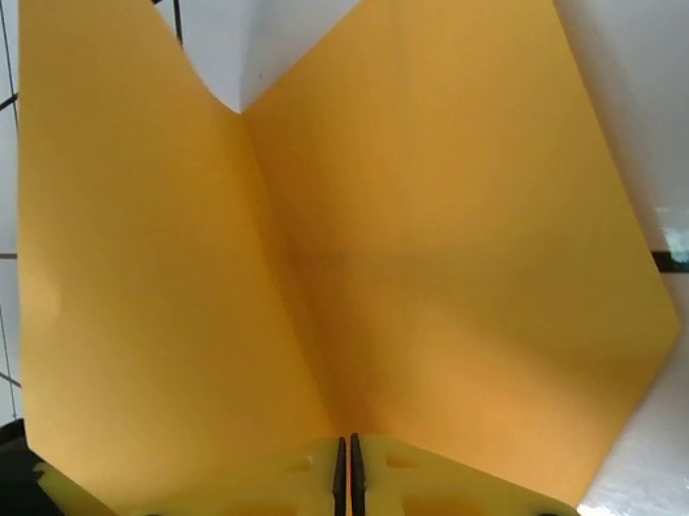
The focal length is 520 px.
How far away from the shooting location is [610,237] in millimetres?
100

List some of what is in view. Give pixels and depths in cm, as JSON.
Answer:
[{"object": "paper", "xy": [378, 213], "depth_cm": 13.7}]

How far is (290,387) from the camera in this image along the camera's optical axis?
13.8 cm

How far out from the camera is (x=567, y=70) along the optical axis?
10.2 cm

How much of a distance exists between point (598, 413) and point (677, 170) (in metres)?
0.049

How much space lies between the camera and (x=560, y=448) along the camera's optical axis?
0.111 metres

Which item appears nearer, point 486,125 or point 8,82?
point 486,125

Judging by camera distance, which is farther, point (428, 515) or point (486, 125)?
point (486, 125)

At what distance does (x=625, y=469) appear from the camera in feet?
0.336

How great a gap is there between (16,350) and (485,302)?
1.299 feet

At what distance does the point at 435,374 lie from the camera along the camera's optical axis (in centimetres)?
13.0

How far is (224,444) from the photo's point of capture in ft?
0.384

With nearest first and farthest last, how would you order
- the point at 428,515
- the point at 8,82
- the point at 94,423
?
the point at 428,515, the point at 94,423, the point at 8,82

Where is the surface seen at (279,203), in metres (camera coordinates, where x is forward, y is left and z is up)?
(0.164, 0.020, 0.017)

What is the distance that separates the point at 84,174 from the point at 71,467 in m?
0.062

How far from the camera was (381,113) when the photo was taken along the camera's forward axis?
0.134 metres

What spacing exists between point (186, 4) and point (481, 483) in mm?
184

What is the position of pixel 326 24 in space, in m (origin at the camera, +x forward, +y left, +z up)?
(0.143, 0.005, 0.064)
